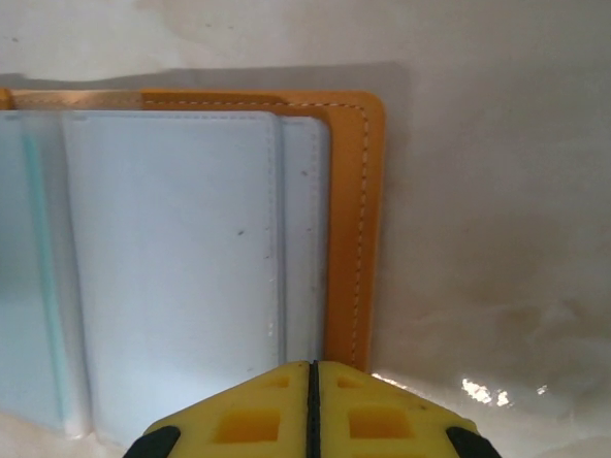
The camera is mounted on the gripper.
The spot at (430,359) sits 96 mm from the camera.
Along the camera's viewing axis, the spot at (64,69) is 109 mm out.
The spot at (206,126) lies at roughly 88 mm from the camera.
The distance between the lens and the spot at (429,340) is 95 mm.
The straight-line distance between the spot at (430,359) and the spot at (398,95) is 61 mm.
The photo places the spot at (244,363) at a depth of 98 mm.
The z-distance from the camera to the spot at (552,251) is 83 mm.
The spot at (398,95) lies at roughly 86 mm from the camera.
